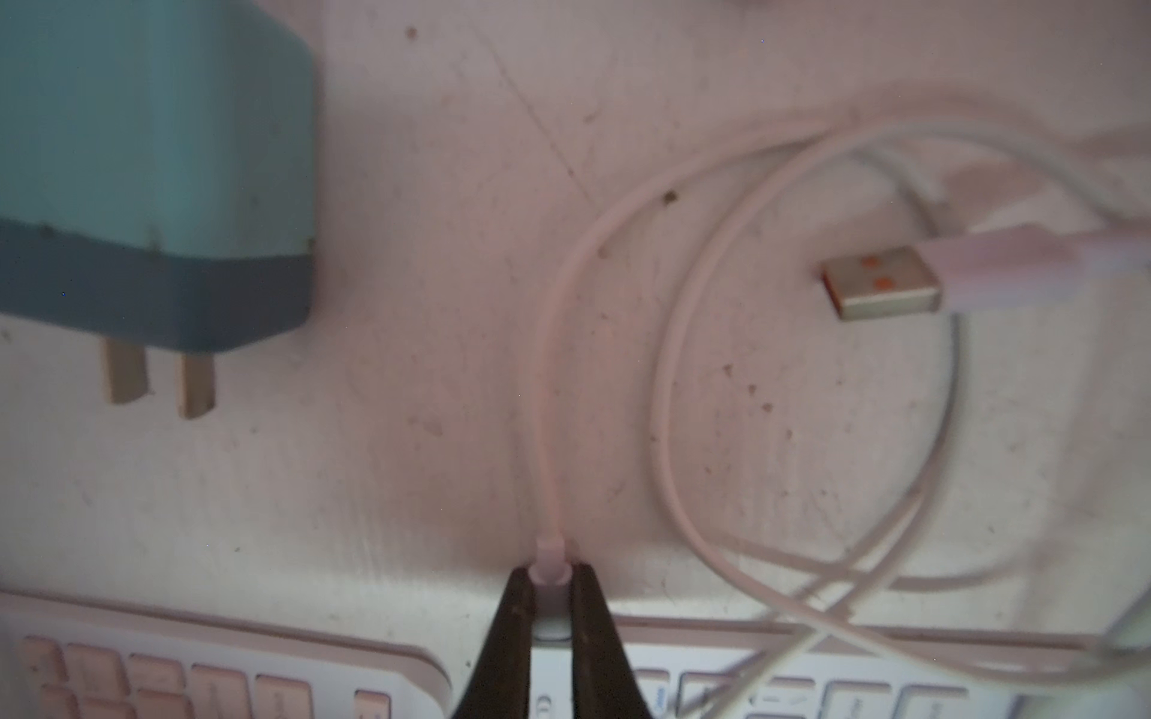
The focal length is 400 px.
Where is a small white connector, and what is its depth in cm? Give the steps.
Pixel: (1017, 265)
Endpoints: (984, 232), (994, 307)
Size in the image = √((994 - 984)² + (307 - 232)²) = 76 px
True size ≈ 1.2 cm
Depth = focal length × true size / size in the image = 400 × 1.2 / 76 = 6.3 cm
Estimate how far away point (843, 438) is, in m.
0.083
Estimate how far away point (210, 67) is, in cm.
5.1
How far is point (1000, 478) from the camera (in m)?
0.083
